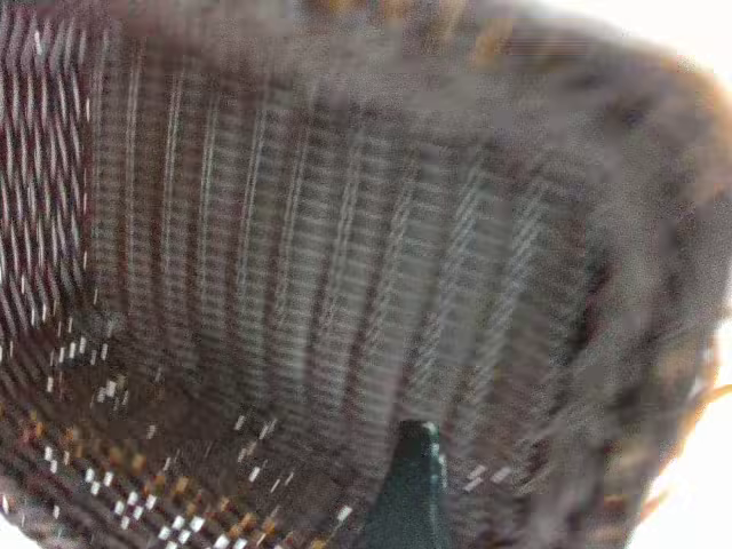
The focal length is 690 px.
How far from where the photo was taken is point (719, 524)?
292mm
